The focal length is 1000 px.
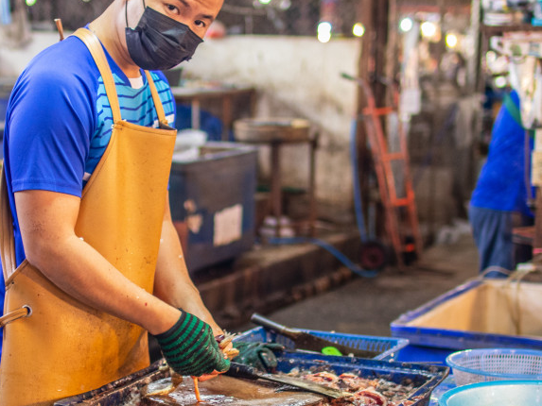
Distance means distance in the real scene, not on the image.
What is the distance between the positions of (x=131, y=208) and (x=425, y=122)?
11.3 metres

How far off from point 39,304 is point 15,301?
62 mm

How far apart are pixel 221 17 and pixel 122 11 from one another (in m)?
11.7

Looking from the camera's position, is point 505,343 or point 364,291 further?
point 364,291

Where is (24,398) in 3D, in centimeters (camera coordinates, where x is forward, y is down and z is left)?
(245, 49, 62)

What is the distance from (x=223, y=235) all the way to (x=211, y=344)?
6.48m

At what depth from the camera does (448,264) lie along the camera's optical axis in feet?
38.2

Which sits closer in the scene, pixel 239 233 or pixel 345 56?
pixel 239 233

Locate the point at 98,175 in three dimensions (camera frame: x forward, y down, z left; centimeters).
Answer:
(239, -7, 42)

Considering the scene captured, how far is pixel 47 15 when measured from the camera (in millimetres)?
14274

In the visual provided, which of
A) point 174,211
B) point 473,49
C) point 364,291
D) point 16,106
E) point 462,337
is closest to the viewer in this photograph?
point 16,106

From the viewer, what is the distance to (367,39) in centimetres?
1099

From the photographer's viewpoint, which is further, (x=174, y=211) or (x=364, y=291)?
(x=364, y=291)

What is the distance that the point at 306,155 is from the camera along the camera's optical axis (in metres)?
11.7

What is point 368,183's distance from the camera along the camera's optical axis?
37.6ft

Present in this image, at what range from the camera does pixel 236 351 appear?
260 cm

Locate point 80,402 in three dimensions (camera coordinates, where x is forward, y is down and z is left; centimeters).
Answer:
(235, 48, 45)

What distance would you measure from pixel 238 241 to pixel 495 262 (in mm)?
3307

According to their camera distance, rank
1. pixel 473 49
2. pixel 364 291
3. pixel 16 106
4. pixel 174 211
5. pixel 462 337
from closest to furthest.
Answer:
pixel 16 106
pixel 462 337
pixel 174 211
pixel 364 291
pixel 473 49

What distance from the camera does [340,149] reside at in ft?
38.1

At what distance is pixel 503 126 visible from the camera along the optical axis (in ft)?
20.0

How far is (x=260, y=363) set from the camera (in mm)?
2729

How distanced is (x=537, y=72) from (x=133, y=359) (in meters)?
2.97
